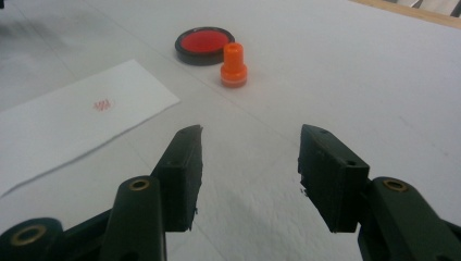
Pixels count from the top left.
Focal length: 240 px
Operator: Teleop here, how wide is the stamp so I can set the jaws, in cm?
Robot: 2 centimeters
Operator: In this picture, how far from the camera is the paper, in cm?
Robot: 21 centimeters
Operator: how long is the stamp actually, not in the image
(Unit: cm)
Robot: 4 centimeters
